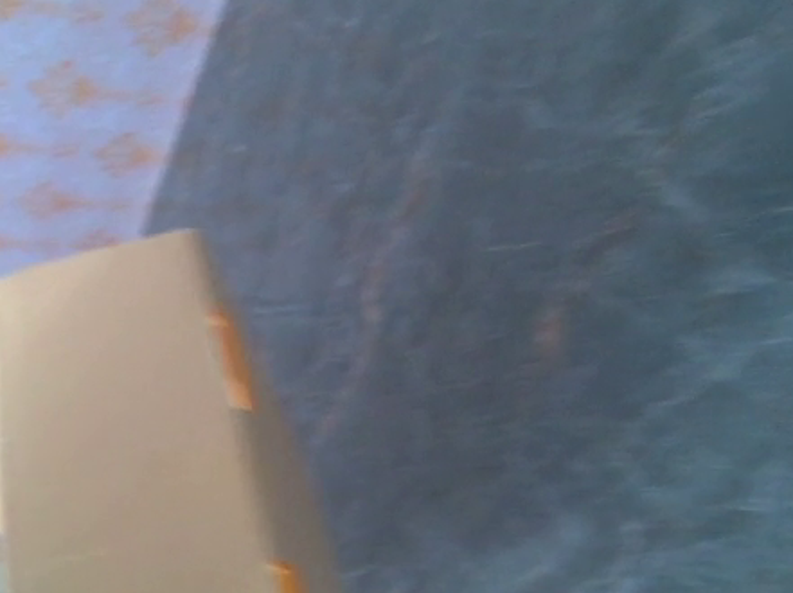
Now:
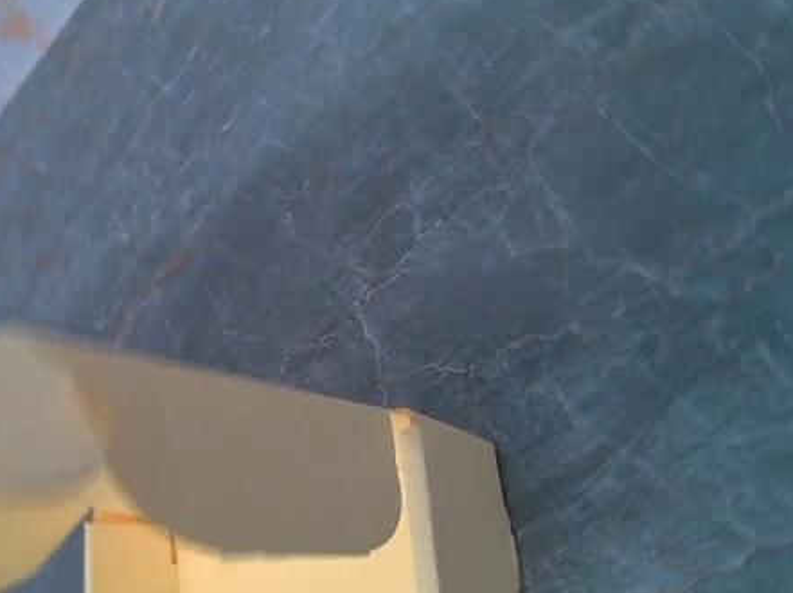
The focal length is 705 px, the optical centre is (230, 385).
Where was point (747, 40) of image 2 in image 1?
out of view
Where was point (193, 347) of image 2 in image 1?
[454, 276]
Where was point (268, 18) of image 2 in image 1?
out of view
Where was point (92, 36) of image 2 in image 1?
[255, 5]
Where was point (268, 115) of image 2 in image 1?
[476, 7]
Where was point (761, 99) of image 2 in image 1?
out of view
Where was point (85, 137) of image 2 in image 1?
[276, 105]
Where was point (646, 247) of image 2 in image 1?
out of view
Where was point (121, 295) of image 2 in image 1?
[359, 247]
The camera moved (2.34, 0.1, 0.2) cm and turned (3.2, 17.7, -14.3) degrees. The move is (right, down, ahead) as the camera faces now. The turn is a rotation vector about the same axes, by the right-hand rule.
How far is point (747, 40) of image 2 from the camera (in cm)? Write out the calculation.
In image 1: out of view, so can't triangulate
Depth by eye ≈ 16.6 cm
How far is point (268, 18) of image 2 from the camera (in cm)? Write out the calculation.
In image 1: out of view, so can't triangulate
Depth by eye ≈ 31.2 cm
